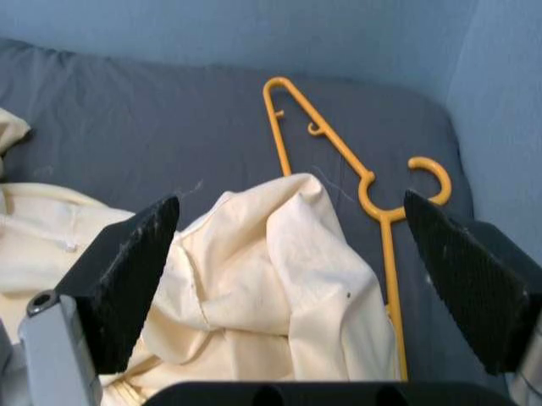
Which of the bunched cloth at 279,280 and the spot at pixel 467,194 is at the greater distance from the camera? The spot at pixel 467,194.
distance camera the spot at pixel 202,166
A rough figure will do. 39cm.
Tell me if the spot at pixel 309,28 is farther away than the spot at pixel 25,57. No.
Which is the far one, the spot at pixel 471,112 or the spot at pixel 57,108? The spot at pixel 57,108.
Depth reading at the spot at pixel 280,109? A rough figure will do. 46cm.
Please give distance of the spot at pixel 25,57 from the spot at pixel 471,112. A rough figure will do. 91cm.
